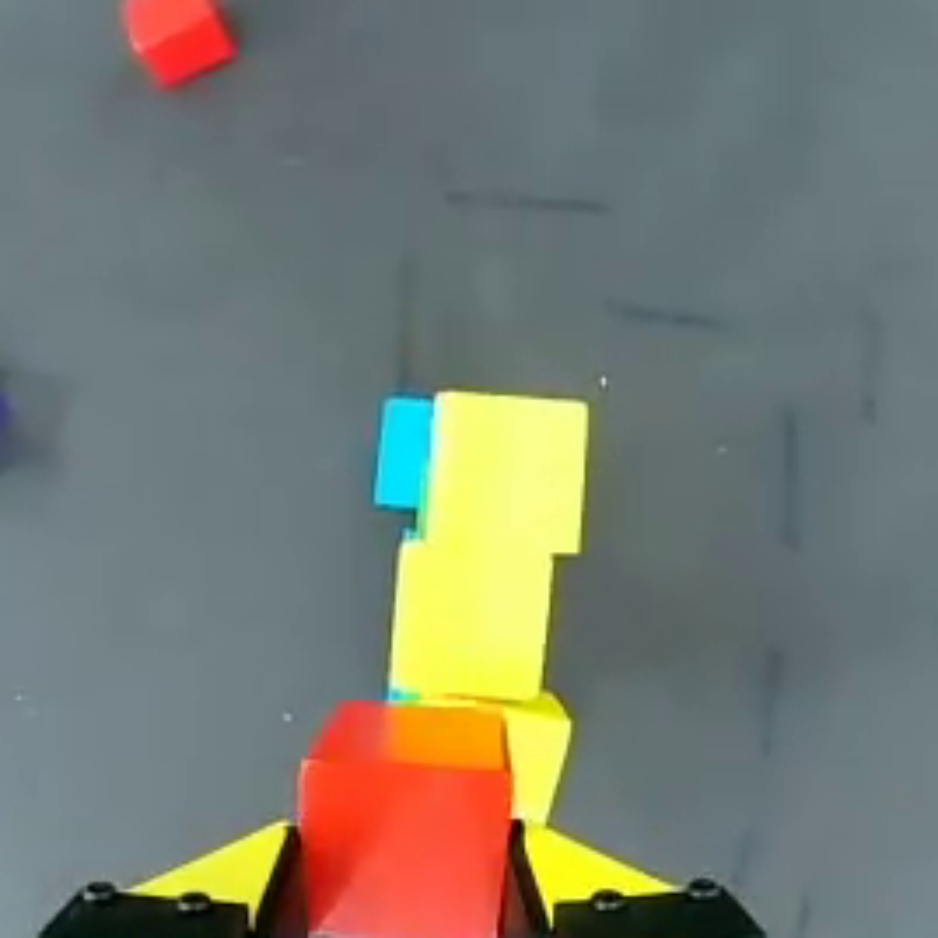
Which of the red cube at (176,29) or the yellow cube at (502,449) leaves more empty space between itself and the bottom of the image?
Options: the yellow cube | the red cube
the red cube
Should I advise someone starting from the red cube at (176,29) to search to the left in the image for the yellow cube at (502,449)?
Options: no | yes
no
From the viewpoint of someone facing the lens, which side is the red cube at (176,29) on when compared to the yellow cube at (502,449), right or left?
Options: right | left
right
